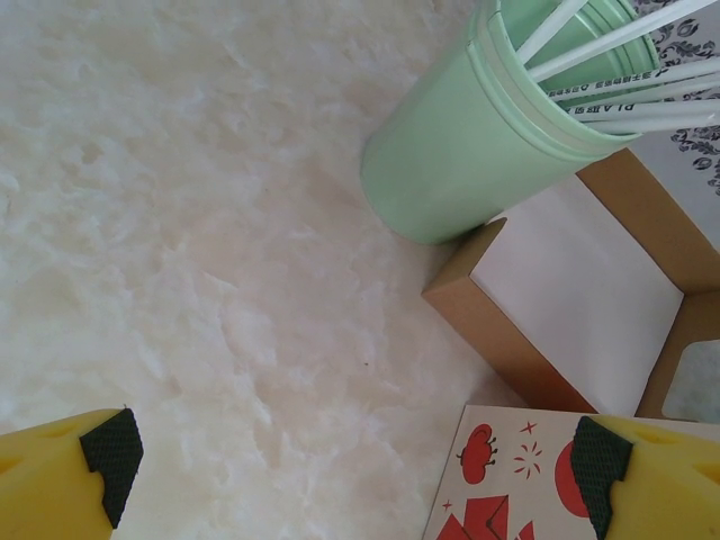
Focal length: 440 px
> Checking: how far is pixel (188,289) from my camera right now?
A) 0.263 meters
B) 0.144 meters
A) 0.263 meters
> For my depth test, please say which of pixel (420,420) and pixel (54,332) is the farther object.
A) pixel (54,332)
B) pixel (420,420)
B) pixel (420,420)
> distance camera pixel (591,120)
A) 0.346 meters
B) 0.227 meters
B) 0.227 meters
